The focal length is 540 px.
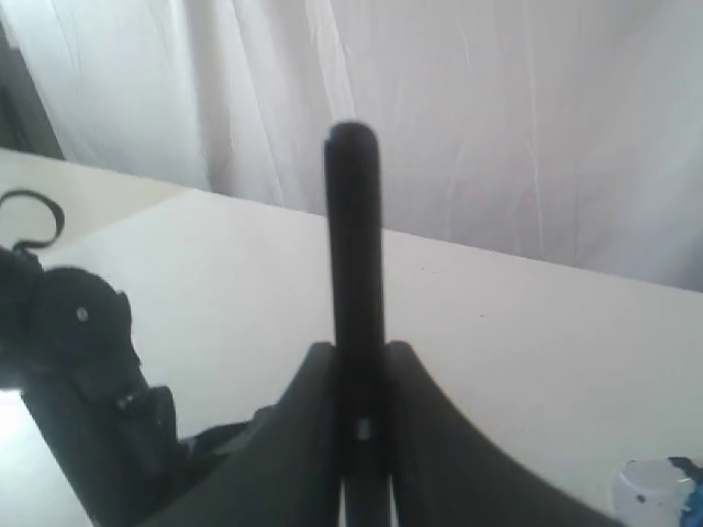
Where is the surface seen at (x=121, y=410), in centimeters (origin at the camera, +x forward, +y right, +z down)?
(28.5, -12.0, 8.9)

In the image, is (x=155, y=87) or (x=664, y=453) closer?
(x=664, y=453)

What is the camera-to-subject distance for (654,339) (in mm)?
526

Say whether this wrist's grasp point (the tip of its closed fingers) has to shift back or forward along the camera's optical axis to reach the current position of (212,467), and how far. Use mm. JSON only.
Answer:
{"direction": "forward", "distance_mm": 159}

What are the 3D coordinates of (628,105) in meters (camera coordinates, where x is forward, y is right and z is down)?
(0.631, 0.321, -0.155)

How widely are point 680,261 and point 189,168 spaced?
1.113 m

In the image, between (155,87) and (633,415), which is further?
(155,87)

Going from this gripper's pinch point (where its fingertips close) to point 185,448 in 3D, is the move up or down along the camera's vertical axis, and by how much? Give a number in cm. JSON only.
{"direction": "down", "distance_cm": 8.2}

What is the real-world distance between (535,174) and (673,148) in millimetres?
173

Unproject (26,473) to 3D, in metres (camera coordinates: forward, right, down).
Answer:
(0.524, -0.311, 0.225)

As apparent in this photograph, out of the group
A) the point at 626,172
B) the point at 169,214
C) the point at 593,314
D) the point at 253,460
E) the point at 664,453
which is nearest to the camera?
the point at 253,460

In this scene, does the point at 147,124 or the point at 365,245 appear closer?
the point at 365,245

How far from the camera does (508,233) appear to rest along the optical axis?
82.3 cm

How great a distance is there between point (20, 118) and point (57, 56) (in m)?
0.686

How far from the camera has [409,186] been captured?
92.1cm

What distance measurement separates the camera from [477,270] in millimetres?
701

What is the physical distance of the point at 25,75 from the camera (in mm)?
1922

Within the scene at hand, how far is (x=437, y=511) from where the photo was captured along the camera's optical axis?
0.200ft

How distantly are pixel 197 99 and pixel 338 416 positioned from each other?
1.229 metres

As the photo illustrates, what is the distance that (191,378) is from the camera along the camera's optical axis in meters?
0.607

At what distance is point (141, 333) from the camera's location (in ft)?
2.355

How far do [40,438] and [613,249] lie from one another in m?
0.710

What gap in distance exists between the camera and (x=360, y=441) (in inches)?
3.96

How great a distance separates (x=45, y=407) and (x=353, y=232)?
264 mm

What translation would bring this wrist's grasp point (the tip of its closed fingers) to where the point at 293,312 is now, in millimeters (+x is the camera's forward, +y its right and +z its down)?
(571, -74, 59)

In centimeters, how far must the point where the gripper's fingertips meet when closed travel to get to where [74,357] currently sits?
21.7

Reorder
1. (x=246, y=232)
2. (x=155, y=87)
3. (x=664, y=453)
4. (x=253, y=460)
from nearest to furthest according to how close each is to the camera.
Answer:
1. (x=253, y=460)
2. (x=664, y=453)
3. (x=246, y=232)
4. (x=155, y=87)
